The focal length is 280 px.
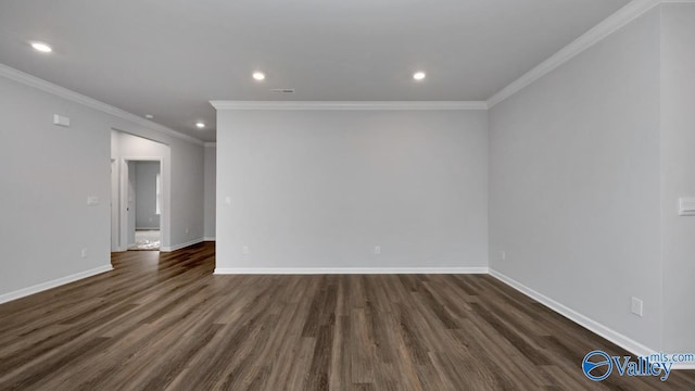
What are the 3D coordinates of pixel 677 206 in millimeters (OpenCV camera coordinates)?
(2355, 81, 2012)

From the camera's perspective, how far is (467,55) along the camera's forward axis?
2.97m

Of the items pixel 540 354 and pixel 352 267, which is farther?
pixel 352 267

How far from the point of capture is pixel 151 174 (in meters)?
10.6

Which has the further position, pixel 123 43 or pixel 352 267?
pixel 352 267

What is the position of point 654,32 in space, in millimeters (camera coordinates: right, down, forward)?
(2248, -1197, 2062)

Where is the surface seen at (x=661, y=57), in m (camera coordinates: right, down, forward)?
(2.26, -0.99, 2.02)

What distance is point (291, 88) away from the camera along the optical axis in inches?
151

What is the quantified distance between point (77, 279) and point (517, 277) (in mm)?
6139

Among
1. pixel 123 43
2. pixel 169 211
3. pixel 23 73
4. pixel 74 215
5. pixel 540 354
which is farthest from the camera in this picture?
pixel 169 211

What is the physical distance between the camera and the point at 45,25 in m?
2.40

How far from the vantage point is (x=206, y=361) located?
2.08 metres

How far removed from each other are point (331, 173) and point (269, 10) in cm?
257

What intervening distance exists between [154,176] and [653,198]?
12.7m

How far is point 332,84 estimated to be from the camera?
12.1 feet

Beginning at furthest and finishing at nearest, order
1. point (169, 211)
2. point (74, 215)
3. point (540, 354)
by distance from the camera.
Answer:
point (169, 211) → point (74, 215) → point (540, 354)

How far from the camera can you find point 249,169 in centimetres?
447

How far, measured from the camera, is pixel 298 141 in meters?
4.50

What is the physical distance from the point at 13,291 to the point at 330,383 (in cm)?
410

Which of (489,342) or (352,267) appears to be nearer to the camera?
(489,342)

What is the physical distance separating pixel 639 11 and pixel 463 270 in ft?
11.5

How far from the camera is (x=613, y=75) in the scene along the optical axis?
2383 millimetres

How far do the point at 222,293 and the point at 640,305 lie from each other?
4.07 metres
